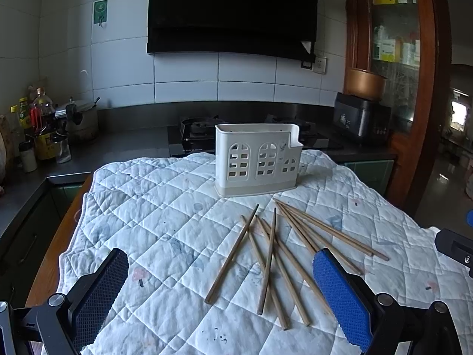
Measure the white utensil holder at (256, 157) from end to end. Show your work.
Actual size ≈ 15.6 cm
Opposite edges: (258, 124), (258, 194)
Apparent size = 194 - 124 = 70 px
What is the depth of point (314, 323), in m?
0.230
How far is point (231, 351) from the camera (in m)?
0.204
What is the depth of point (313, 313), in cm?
24.4
